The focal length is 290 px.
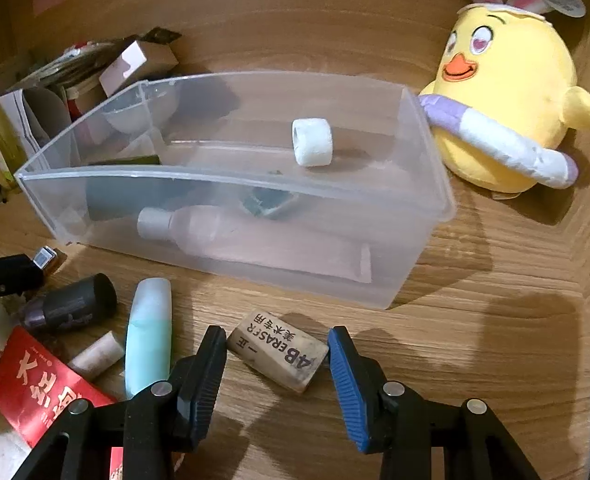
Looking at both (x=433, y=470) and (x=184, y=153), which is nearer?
(x=433, y=470)

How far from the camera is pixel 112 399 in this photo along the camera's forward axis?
0.091 metres

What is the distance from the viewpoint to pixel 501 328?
0.438 ft

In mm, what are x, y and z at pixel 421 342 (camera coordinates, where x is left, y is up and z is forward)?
(-67, -52, 132)

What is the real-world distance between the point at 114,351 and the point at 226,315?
64 millimetres

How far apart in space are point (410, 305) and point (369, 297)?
2.8 cm

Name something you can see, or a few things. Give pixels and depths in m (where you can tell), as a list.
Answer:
- yellow plush chick [508, 108]
- pink tube [257, 243]: 0.130 m
- red packet [38, 383]
- white tape roll [312, 140]: 0.205 m
- small white stick [96, 355]: 0.111 m
- dark purple bottle [71, 304]: 0.119 m

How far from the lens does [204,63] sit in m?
0.302

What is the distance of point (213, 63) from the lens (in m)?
0.302

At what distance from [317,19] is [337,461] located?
37.1cm

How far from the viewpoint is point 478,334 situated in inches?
5.22

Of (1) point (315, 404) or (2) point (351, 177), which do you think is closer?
(1) point (315, 404)

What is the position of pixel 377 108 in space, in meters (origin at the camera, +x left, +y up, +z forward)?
(-0.069, 0.109, 0.214)

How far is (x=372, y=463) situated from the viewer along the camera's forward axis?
0.092m

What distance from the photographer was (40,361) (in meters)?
0.094

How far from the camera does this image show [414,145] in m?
0.152

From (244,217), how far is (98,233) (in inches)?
4.70

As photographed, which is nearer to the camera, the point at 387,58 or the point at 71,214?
the point at 71,214
